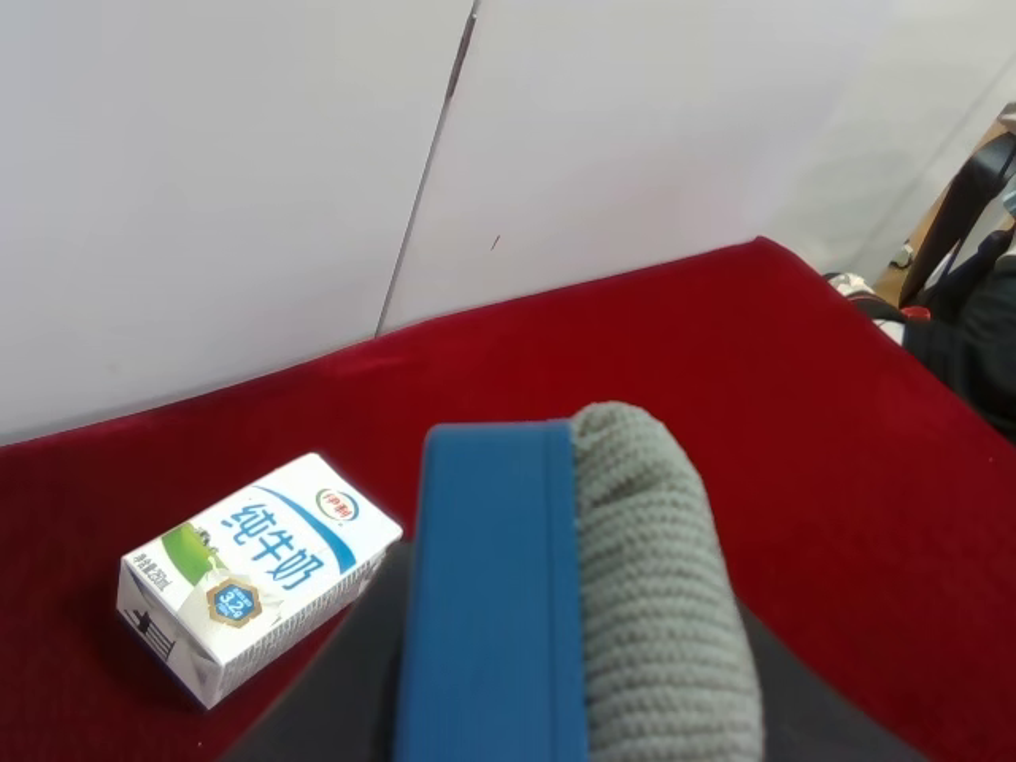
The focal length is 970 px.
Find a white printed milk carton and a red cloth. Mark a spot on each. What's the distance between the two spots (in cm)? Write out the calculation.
White printed milk carton: at (224, 591), depth ≈ 39.9 cm
Red cloth: at (862, 491), depth ≈ 65.8 cm
Gap across the image ≈ 35.5 cm
Depth gap = 65.8 - 39.9 = 25.9 cm
Total distance = √(gap across the image² + depth gap²) = √(35.5² + 25.9²) = 43.9 cm
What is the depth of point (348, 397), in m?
0.560
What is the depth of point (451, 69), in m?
0.508
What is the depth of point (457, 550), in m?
0.086
